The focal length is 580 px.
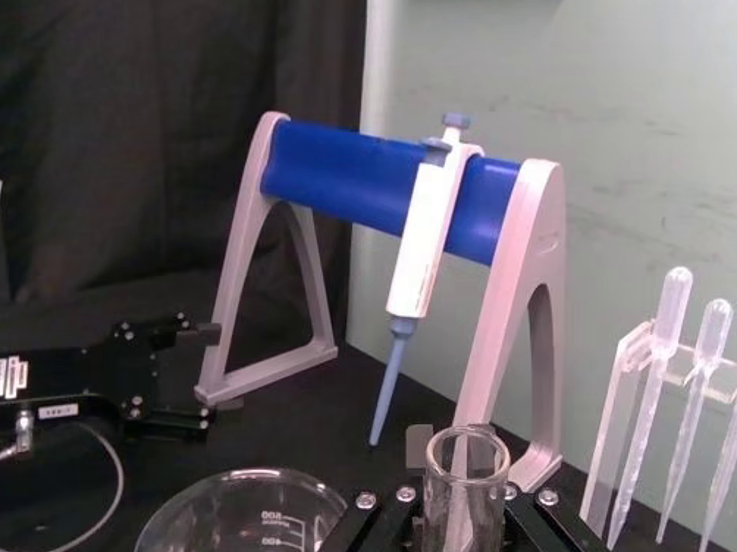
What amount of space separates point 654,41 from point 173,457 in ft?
2.222

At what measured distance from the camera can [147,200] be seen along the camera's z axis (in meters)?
0.837

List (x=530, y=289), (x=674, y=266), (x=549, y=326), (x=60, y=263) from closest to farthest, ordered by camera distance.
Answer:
(x=530, y=289)
(x=549, y=326)
(x=674, y=266)
(x=60, y=263)

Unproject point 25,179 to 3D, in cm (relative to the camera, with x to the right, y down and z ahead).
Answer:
(-42.3, -12.0, 73.5)

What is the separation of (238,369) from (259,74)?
456mm

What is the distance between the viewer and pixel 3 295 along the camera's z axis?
0.766 metres

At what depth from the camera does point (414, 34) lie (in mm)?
903

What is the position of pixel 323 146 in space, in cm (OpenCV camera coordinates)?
(-3.7, -11.0, 49.0)

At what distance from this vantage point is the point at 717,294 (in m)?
0.666

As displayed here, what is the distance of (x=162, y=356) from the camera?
0.671m

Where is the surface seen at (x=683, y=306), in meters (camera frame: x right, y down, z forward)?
(0.176, 0.017, 0.312)

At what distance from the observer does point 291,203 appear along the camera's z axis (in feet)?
1.869

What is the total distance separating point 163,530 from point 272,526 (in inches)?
2.40

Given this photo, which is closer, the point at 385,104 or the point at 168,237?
the point at 168,237

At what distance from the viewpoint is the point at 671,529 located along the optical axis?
1.430 feet

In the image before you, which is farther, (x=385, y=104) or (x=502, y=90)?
(x=385, y=104)

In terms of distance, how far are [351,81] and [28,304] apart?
57.6 cm

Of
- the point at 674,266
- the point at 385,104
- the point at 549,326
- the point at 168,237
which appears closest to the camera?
the point at 549,326

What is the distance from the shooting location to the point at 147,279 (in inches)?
34.34

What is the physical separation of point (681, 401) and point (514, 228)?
0.529 metres

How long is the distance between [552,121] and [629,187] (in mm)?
139

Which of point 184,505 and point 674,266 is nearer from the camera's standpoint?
point 184,505

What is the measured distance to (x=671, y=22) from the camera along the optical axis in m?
0.632
